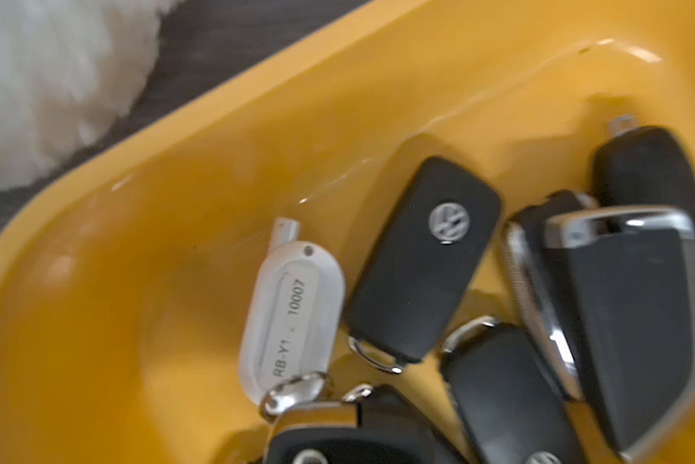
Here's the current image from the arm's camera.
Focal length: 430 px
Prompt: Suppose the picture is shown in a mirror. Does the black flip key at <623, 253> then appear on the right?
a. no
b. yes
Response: a. no

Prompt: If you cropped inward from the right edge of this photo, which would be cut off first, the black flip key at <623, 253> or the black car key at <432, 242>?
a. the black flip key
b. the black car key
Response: a. the black flip key

